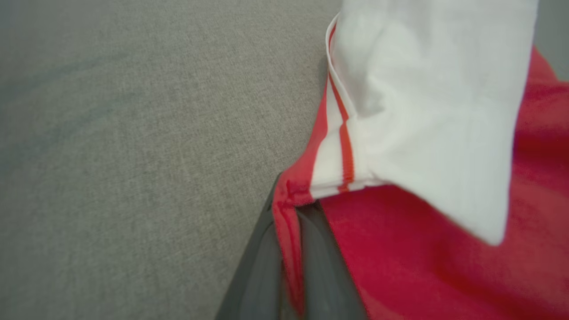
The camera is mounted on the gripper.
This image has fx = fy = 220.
**Question:** Tell me which of pixel (139, 14) and pixel (187, 184) sits nearer to the lens.
**Answer:** Pixel (187, 184), it seems.

**Question:** What depth does the camera see pixel (207, 147) at?
**Answer:** Maybe 119 mm.

**Question:** Guess how far pixel (208, 229) is from the lens.
**Answer:** Somewhere near 97 mm.

**Question:** How far does pixel (246, 113) lie from the point of view of this shot?
**Answer:** Estimated at 136 mm.

**Question:** So how far is pixel (246, 113) from pixel (207, 147)?
**Answer:** Just about 33 mm.

**Question:** Estimate the distance between the camera and pixel (265, 122).
**Answer:** It's about 133 mm away.

